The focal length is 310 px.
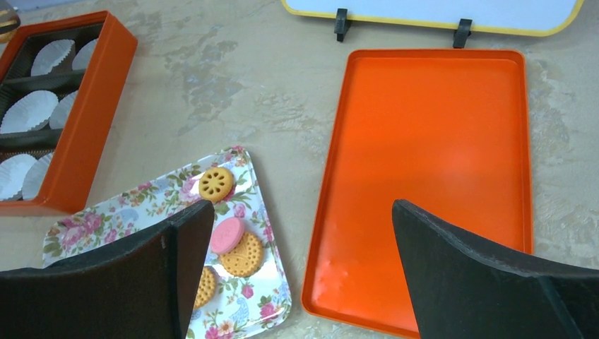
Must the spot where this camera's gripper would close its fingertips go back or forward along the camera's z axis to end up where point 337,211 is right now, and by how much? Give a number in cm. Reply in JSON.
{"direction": "forward", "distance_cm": 18.7}

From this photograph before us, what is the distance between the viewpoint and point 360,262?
31.2cm

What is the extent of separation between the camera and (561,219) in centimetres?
28.4

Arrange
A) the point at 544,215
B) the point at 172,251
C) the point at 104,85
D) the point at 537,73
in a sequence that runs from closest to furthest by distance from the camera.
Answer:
the point at 172,251 → the point at 544,215 → the point at 537,73 → the point at 104,85

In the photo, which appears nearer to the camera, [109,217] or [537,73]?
[537,73]

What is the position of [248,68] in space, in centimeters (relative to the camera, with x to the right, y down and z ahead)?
(-8.3, -15.4, 44.4)

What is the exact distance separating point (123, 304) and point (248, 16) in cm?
50.0

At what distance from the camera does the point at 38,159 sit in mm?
433

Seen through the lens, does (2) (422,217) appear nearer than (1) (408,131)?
Yes

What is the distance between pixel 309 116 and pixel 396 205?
0.263m

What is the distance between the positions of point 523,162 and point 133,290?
1.161ft

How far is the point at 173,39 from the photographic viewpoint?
1.661 feet

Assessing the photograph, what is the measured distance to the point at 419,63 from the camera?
38.0 cm

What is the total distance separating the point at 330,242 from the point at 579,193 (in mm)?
244

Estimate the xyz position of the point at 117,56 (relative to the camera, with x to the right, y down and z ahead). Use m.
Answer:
(-0.297, -0.186, 0.480)

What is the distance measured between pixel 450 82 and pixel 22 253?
0.600 metres

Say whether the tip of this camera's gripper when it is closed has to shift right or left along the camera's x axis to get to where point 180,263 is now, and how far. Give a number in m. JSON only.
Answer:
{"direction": "left", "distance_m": 0.044}

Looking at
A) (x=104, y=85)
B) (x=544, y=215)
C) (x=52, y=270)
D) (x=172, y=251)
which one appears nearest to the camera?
(x=52, y=270)

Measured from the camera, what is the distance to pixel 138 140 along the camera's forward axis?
1.447ft

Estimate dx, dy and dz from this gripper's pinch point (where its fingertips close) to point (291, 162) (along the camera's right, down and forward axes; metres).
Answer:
(-0.015, -0.029, 0.222)

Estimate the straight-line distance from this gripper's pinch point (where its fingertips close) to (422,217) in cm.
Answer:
5.7

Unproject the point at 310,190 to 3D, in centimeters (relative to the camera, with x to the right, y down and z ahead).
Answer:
(0.6, 1.8, 35.3)

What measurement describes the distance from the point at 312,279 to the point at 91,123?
0.379m

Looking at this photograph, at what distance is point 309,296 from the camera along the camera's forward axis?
310mm

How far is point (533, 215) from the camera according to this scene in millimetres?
290

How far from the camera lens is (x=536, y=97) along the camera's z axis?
33.2cm

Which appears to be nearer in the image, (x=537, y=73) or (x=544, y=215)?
(x=544, y=215)
